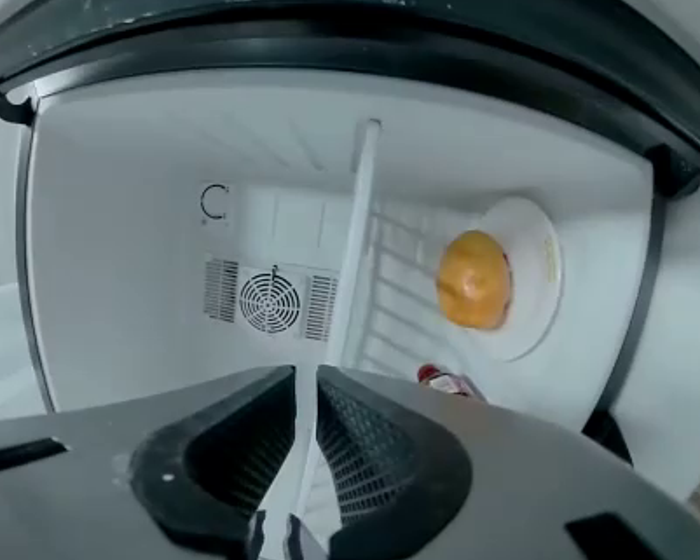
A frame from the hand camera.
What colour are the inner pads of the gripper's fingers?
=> Black
Please verify whether the lens is less than 2 in from point [435, 91]. Return a boolean.
=> false
For point [379, 117] and the orange round fruit located at [475, 280], whose distance to the camera is larger? Use a full sentence.
=> Looking at point [379, 117] and the orange round fruit located at [475, 280], the one further back is the orange round fruit located at [475, 280].
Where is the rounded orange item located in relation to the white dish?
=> On the white dish
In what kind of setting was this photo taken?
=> The photo shows the white interior of what appears to be a small refrigerator with a shelf.
Estimate the camera's range to the white round plate located at [542, 257]. I need it in inches. Use a full sentence.
=> In camera coordinates, the white round plate located at [542, 257] has a depth of 7.6 in.
What's the depth of point [233, 110] in this frame (inches)? Tell me briefly.
=> Point [233, 110] appears at a camera distance of 4.6 in.
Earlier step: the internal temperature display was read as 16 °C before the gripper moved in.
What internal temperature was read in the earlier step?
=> The internal temperature was read as 16 °C.
